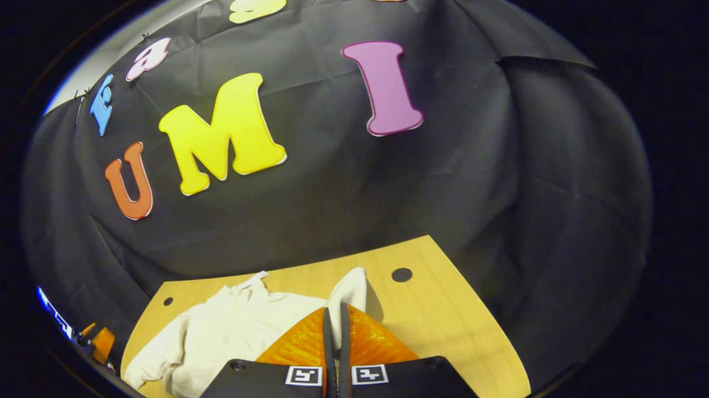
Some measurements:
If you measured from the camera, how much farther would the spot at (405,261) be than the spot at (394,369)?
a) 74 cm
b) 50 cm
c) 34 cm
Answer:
b
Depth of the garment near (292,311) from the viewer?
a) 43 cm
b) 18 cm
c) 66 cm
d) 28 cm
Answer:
a
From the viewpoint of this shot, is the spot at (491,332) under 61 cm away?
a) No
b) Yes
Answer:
b
